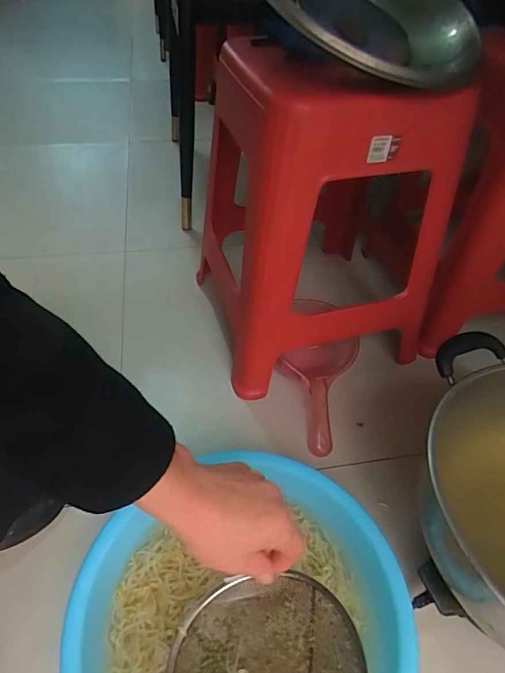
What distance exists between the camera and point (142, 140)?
55.30 inches

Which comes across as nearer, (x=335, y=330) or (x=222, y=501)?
(x=222, y=501)

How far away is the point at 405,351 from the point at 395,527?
0.339 meters

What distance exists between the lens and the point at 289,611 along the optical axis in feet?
1.463

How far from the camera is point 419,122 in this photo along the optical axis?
1.682 feet

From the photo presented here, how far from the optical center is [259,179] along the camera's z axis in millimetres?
564

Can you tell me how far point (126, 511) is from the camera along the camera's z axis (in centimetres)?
49.7

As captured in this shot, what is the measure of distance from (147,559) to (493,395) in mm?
485

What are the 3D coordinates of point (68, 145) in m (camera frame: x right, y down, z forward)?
(-0.578, -0.601, 1.367)

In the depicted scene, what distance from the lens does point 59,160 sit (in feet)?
4.449

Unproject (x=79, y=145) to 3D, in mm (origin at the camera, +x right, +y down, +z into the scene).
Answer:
(-541, -594, 1356)

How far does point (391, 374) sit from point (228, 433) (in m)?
0.329

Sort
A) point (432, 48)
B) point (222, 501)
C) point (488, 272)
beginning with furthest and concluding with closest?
point (488, 272) > point (432, 48) > point (222, 501)

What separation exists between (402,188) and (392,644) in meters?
0.796

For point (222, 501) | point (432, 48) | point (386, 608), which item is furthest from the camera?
point (432, 48)

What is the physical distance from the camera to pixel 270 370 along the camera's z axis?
723 mm

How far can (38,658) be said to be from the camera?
0.496 meters

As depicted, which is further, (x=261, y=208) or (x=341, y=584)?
(x=261, y=208)

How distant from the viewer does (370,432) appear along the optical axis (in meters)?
0.726

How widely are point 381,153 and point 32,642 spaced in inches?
27.90

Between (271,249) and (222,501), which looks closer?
(222,501)

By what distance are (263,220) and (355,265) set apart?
51.9 cm

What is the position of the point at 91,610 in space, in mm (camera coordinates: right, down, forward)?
(-164, 280, 445)
